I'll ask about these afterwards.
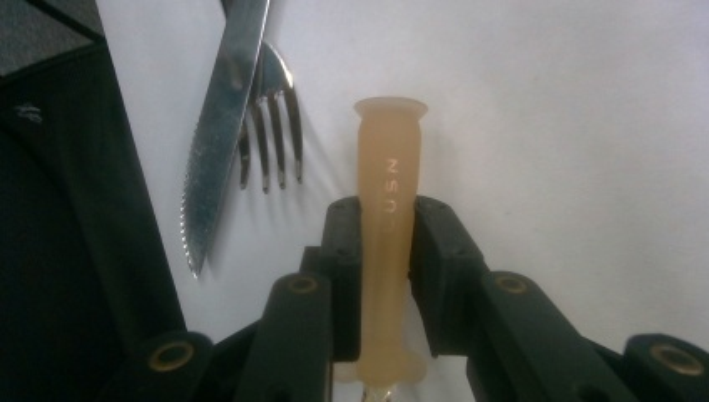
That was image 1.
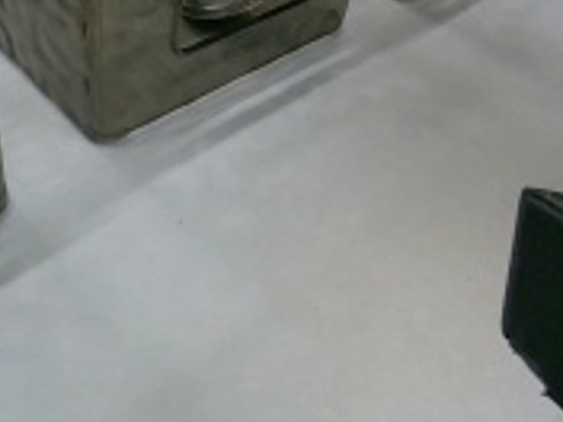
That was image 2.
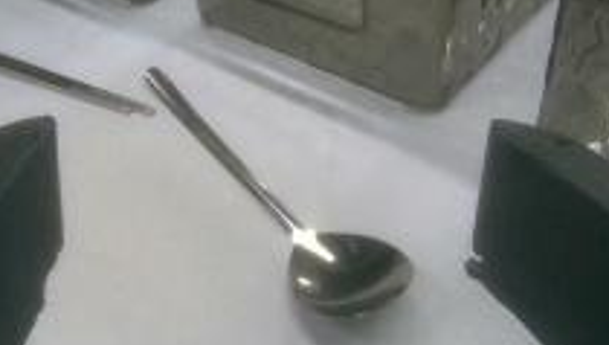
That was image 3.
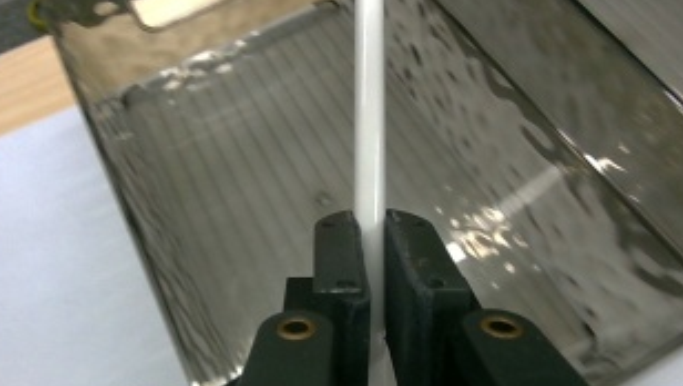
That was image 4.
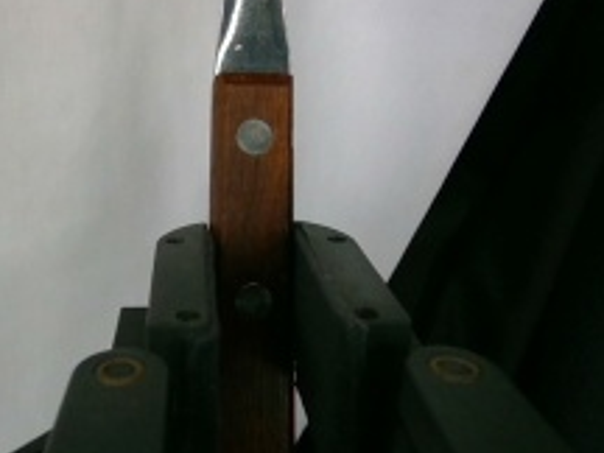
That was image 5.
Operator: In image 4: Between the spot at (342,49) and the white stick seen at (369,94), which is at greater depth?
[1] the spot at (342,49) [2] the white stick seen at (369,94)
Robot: [1] the spot at (342,49)
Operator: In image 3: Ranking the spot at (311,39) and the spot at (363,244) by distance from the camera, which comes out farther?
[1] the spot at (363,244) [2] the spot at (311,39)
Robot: [2] the spot at (311,39)
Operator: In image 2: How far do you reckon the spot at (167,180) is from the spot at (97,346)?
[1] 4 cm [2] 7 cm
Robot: [2] 7 cm
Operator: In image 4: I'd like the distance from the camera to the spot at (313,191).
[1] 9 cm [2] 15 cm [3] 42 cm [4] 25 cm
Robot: [4] 25 cm
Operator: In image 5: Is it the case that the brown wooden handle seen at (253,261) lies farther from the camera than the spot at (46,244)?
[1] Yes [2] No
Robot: [2] No
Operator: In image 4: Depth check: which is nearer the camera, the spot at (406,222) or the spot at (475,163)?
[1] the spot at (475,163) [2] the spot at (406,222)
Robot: [2] the spot at (406,222)
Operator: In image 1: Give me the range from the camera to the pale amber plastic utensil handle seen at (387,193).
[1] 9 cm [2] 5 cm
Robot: [1] 9 cm
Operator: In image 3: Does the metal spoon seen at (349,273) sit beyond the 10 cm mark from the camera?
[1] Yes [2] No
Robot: [1] Yes
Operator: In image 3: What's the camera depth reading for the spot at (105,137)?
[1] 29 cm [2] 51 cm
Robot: [1] 29 cm
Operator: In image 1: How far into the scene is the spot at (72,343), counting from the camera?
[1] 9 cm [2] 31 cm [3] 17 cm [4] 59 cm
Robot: [3] 17 cm
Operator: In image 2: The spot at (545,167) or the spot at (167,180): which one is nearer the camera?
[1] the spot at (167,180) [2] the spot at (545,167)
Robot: [1] the spot at (167,180)
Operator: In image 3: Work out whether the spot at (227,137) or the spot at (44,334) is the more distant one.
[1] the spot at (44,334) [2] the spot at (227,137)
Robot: [2] the spot at (227,137)
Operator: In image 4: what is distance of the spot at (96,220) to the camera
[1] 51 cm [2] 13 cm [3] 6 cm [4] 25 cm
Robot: [4] 25 cm
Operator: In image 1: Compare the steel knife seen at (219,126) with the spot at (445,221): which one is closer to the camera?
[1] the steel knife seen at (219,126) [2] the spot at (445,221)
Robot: [2] the spot at (445,221)
